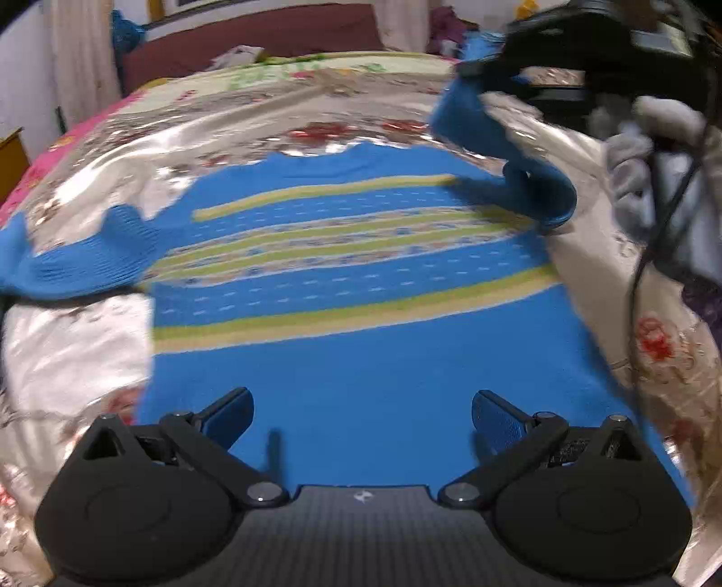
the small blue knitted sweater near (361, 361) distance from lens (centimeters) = 20.7
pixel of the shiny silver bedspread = (77, 343)
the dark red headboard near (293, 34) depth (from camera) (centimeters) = 140.2
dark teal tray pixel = can't see any dark teal tray
